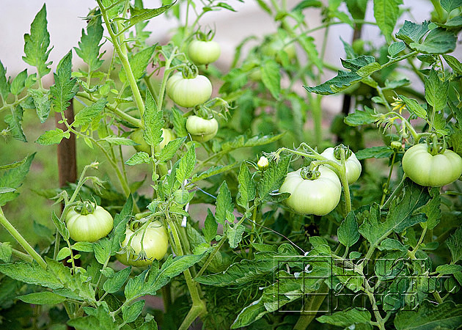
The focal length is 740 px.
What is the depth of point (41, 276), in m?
0.736
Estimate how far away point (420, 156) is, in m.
0.754
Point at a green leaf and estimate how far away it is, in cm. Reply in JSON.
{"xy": [38, 44], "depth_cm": 84.0}
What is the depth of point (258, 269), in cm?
75.5
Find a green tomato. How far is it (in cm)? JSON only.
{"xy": [312, 192], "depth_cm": 75.9}
